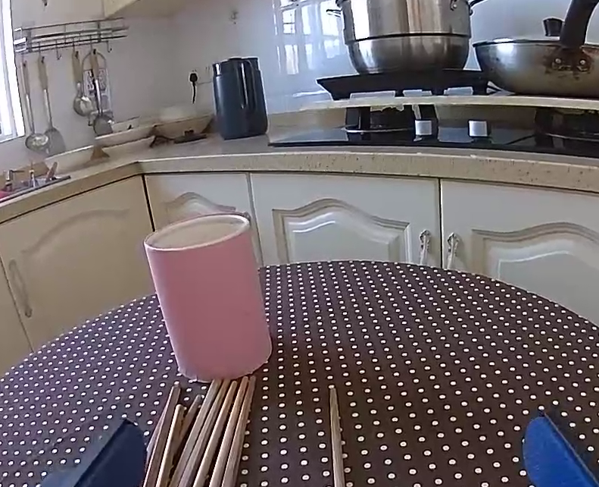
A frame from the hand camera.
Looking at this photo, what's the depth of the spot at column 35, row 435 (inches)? 11.7 in
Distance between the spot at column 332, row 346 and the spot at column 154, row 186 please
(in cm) 92.0 cm
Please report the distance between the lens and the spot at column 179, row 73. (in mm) 1847 mm
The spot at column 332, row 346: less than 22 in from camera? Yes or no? yes
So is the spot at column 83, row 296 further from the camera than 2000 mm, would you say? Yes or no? no
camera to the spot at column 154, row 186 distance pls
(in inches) 46.0 in
